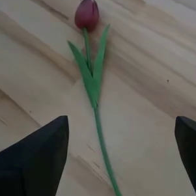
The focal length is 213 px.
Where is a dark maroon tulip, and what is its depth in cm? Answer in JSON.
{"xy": [88, 14], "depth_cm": 29.7}
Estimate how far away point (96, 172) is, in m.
0.256
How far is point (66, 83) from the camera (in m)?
0.296
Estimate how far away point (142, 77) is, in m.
0.281
